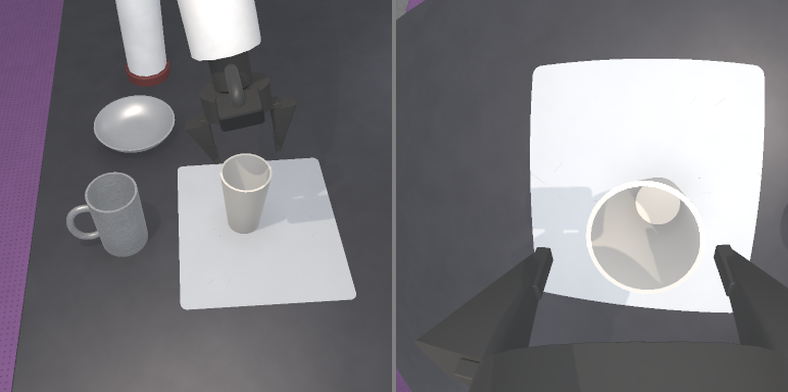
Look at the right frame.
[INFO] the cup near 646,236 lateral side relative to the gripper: right
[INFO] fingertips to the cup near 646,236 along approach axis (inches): 3.9
